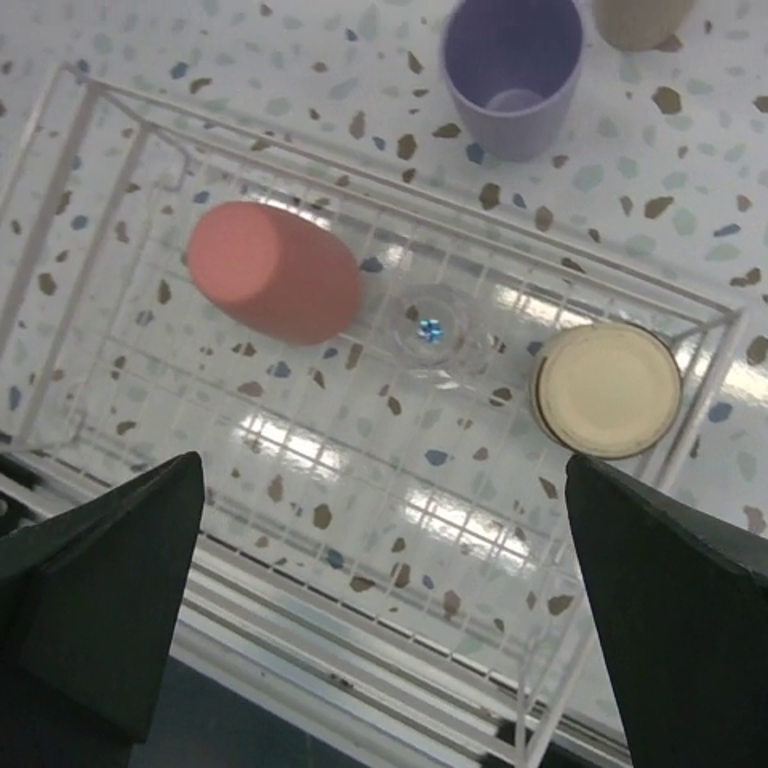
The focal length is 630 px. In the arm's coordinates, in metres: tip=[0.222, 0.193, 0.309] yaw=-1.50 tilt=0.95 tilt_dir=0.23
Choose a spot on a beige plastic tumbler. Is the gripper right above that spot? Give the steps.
Beige plastic tumbler: at (634, 24)
Where the gripper would land: (484, 444)
Error right in the picture ≈ 0.100 m
Error up in the picture ≈ 0.259 m
Picture right, in the arm's axes = (cos(yaw), sin(yaw)) = (cos(-1.50), sin(-1.50)) = (0.071, -0.997)
Picture up, in the arm's axes = (-sin(yaw), cos(yaw)) = (0.997, 0.071)
Move = error right × picture right + error up × picture up = 0.100 × (0.071, -0.997) + 0.259 × (0.997, 0.071) = (0.265, -0.081) m
Goal = tip + move = (0.222, 0.193) + (0.265, -0.081) = (0.487, 0.112) m
Distance to move = √(0.265² + (-0.081)²) = 0.277 m
Lined up (within 0.02 m)? 0.277 ≥ 0.02, so no
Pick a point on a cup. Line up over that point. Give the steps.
Cup: at (512, 52)
Where the gripper would land: (484, 444)
Error right in the picture ≈ 0.026 m
Error up in the picture ≈ 0.244 m
Picture right, in the arm's axes = (cos(yaw), sin(yaw)) = (cos(-1.50), sin(-1.50)) = (0.071, -0.997)
Picture up, in the arm's axes = (-sin(yaw), cos(yaw)) = (0.997, 0.071)
Move = error right × picture right + error up × picture up = 0.026 × (0.071, -0.997) + 0.244 × (0.997, 0.071) = (0.245, -0.009) m
Goal = tip + move = (0.222, 0.193) + (0.245, -0.009) = (0.467, 0.184) m
Distance to move = √(0.245² + (-0.009)²) = 0.245 m
Lined up to begin with (within 0.02 m)? 0.245 ≥ 0.02, so no
